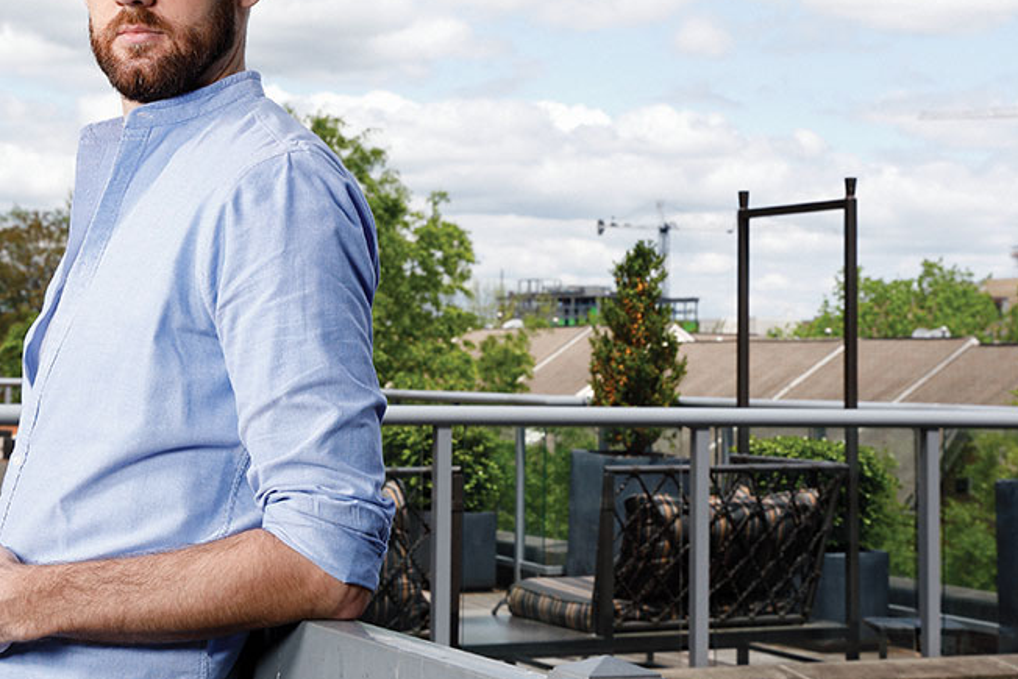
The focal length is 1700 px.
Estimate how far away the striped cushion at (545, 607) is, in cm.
705.9
